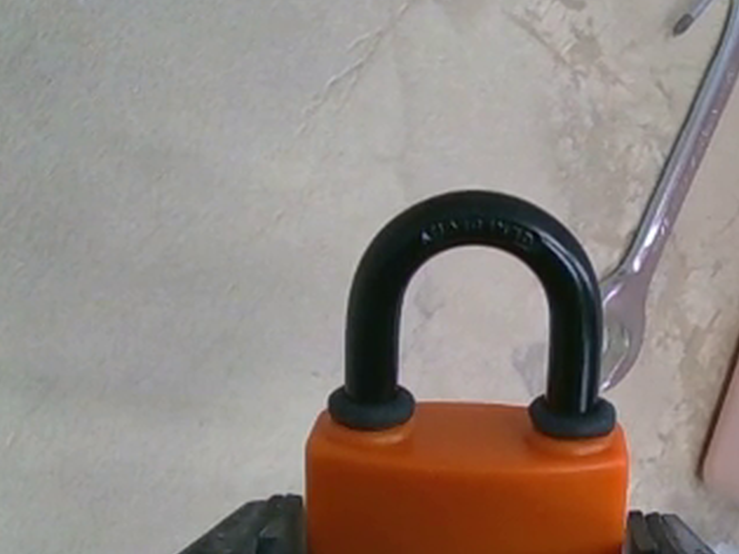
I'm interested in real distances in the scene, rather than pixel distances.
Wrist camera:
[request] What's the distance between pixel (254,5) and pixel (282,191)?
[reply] 1.9 in
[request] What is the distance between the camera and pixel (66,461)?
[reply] 10.1 in
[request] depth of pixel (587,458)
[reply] 4.8 in
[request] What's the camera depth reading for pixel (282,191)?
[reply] 11.4 in
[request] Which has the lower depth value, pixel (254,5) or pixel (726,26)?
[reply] Pixel (254,5)
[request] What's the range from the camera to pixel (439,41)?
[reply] 12.6 in
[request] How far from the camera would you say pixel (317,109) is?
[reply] 11.5 in
